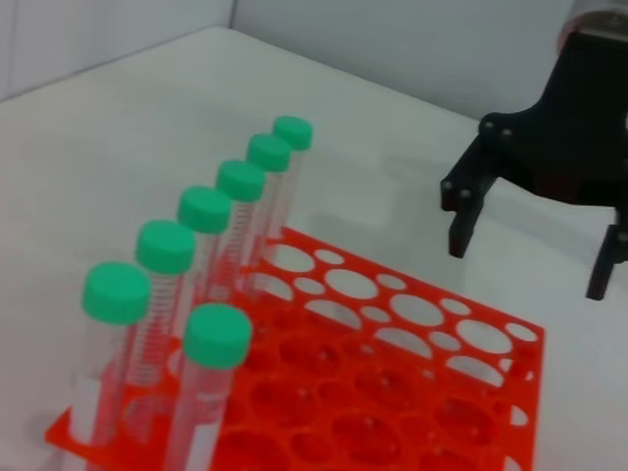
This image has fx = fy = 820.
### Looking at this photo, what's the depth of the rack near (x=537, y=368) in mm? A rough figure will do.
398 mm

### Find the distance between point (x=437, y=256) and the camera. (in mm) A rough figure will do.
597 mm

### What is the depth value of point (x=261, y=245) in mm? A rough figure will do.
417 mm

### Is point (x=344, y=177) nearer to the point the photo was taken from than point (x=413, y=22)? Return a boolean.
true

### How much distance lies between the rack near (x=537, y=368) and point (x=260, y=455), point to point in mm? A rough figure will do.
155 mm

